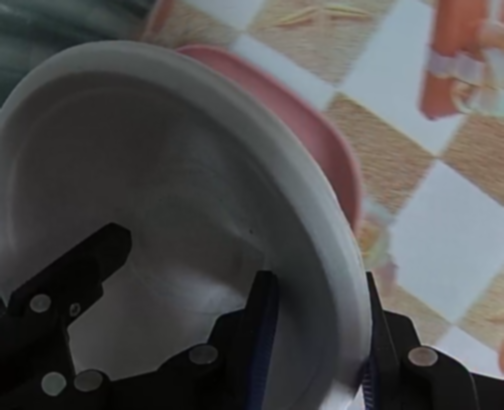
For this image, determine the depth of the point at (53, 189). 13.8 cm
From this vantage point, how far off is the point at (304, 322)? 10.9 cm
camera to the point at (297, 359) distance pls 11.1 cm
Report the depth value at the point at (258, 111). 8.3 cm
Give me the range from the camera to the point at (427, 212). 17.8 cm
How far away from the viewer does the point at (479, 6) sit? 15.1 cm
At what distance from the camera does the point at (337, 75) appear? 18.1 cm
